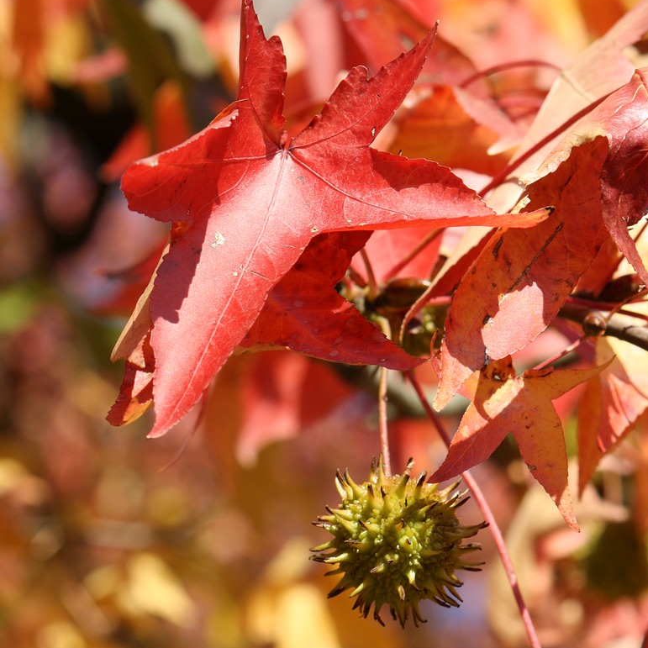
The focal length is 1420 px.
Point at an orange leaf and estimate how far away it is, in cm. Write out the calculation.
Pixel: (526, 271)
Endpoints: (436, 405), (606, 143)
Span in the image = sqrt((606 - 436)^2 + (405 - 143)^2) = 312 px
Physical span: about 6.0 cm
Distance from the camera = focal length * physical span / span in the image = 1420 * 6.0 / 312 = 27.3 cm
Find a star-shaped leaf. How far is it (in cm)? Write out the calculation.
Pixel: (273, 205)
Endpoints: (150, 338), (432, 40)
Span in the image = sqrt((432 - 150)^2 + (338 - 40)^2) = 410 px
Physical span: about 7.8 cm
Distance from the camera = focal length * physical span / span in the image = 1420 * 7.8 / 410 = 27.0 cm
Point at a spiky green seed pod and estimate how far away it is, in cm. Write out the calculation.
Pixel: (396, 543)
Endpoints: (336, 487), (460, 599)
Span in the image = sqrt((460 - 336)^2 + (599 - 487)^2) = 167 px
Physical span: about 3.5 cm
Distance from the camera = focal length * physical span / span in the image = 1420 * 3.5 / 167 = 29.8 cm
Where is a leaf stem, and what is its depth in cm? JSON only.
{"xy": [498, 545], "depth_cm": 31.5}
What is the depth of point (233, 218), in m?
0.275
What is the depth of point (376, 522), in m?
0.295
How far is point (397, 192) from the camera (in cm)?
27.0
